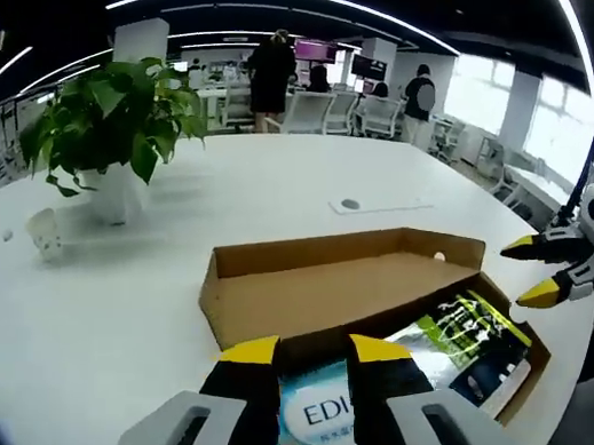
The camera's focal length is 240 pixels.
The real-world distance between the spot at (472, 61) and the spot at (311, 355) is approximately 6.48 meters.
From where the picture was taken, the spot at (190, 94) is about 0.39 meters away.
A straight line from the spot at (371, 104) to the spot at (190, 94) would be 3.17 meters long.
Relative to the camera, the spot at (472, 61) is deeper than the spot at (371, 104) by 0.56 meters.
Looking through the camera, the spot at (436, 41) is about 3.59 meters away.
